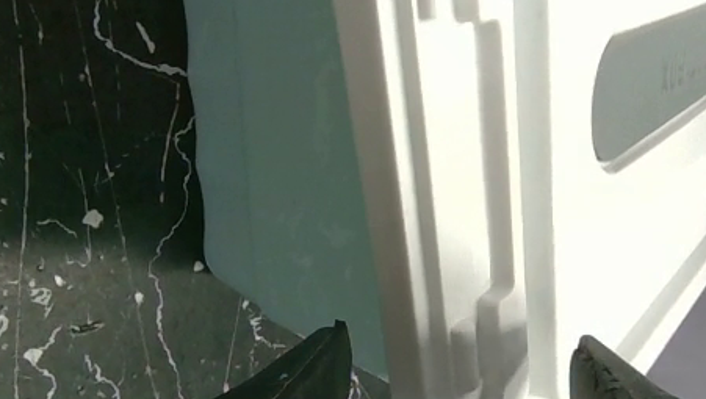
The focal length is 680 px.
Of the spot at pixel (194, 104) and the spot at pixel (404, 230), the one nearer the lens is the spot at pixel (404, 230).
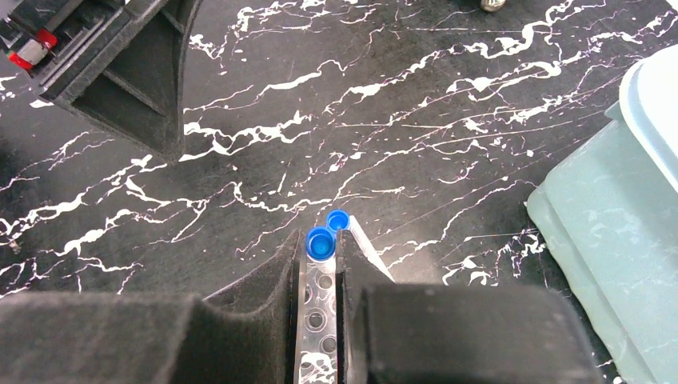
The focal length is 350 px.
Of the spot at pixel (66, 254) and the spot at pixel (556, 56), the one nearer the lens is the spot at pixel (66, 254).
